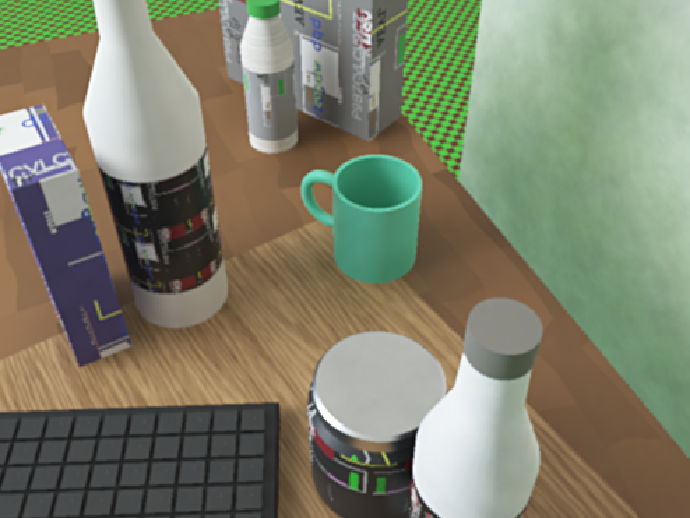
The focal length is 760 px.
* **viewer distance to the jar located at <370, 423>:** 42.9 centimeters
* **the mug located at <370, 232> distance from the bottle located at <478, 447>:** 28.4 centimeters
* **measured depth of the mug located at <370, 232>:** 60.3 centimeters
